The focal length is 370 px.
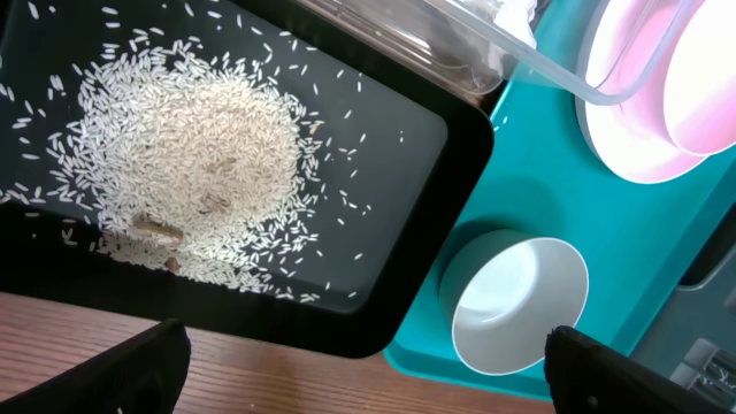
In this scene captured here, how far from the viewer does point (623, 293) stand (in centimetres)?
38.9

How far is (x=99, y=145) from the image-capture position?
206 millimetres

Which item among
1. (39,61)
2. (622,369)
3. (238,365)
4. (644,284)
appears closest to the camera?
(622,369)

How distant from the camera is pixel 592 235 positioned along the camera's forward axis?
34.6 centimetres

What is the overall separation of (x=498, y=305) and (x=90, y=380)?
0.322 m

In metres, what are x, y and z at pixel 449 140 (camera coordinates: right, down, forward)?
(0.057, -0.048, 0.266)

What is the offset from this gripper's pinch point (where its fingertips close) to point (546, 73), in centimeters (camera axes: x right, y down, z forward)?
(7.7, -9.2, 6.4)

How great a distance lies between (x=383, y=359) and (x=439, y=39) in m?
0.258

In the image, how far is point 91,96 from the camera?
19.8cm

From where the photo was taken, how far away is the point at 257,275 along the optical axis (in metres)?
0.261

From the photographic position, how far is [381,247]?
0.284 meters

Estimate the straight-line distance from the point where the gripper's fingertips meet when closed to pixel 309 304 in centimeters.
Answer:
19.6

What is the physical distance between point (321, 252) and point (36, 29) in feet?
0.647

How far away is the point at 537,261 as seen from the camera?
318 millimetres

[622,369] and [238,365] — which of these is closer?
[622,369]

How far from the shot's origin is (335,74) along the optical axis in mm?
231

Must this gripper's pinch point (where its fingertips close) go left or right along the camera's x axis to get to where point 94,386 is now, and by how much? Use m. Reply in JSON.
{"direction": "left", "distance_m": 0.046}

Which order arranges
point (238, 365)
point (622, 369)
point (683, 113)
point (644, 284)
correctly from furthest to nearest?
point (644, 284)
point (683, 113)
point (238, 365)
point (622, 369)

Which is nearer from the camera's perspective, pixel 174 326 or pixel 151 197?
pixel 174 326

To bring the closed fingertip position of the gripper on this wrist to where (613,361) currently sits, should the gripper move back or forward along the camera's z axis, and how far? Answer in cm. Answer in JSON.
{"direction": "back", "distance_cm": 2.3}

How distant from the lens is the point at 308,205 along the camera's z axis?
0.255m

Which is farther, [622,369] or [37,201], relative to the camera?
[37,201]

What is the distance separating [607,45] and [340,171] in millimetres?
165

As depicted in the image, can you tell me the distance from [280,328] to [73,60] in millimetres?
194

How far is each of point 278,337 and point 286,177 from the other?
4.18 inches

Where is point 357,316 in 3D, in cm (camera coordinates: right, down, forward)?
(-1.0, 8.5, 29.2)

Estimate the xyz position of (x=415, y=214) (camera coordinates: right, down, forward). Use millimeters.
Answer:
(34, 5, 279)
